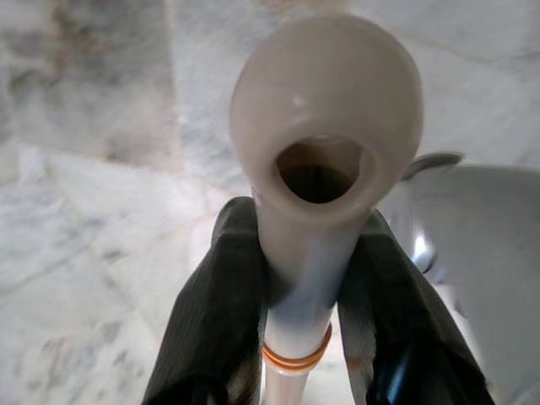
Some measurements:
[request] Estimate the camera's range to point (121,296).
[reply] Approximately 0.728 m
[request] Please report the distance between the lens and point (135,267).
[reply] Approximately 0.707 m
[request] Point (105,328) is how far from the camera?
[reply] Approximately 0.757 m
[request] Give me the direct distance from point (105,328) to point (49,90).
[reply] Approximately 0.509 m
